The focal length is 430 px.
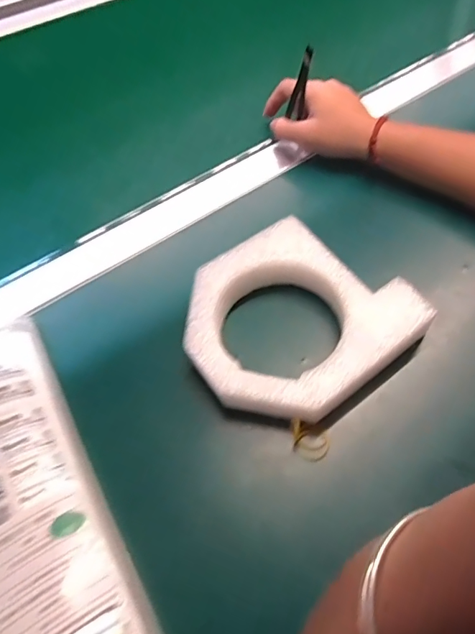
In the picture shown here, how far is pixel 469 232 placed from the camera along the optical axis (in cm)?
39.3

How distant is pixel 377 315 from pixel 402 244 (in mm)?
152

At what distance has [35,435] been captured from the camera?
0.318 m

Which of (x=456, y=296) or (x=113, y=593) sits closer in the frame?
(x=113, y=593)

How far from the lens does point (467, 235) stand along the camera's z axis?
0.394 meters

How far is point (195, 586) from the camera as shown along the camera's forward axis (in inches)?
13.41

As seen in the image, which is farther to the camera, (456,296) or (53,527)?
(456,296)

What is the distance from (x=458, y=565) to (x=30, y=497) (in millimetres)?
263

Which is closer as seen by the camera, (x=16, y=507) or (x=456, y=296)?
(x=16, y=507)

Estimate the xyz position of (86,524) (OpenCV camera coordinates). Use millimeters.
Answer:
(-87, 127, 284)

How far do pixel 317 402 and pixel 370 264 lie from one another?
0.215m

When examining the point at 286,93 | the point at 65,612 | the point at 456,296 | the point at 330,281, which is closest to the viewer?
the point at 65,612

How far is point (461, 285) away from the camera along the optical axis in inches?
15.78

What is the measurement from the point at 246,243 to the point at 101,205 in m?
0.613

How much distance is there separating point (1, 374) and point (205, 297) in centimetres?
15.6

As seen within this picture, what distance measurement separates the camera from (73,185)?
0.849 metres

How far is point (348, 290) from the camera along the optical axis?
1.072ft

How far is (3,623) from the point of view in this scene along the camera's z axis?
10.10 inches

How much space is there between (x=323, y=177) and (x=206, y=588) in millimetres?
388

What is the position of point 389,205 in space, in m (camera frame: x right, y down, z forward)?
(0.161, -0.116, 0.425)

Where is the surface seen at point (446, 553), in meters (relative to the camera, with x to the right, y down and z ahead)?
(0.060, 0.067, 0.114)

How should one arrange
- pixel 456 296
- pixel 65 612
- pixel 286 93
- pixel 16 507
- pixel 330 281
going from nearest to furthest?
1. pixel 65 612
2. pixel 16 507
3. pixel 330 281
4. pixel 456 296
5. pixel 286 93

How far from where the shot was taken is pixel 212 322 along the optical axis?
32.8 cm
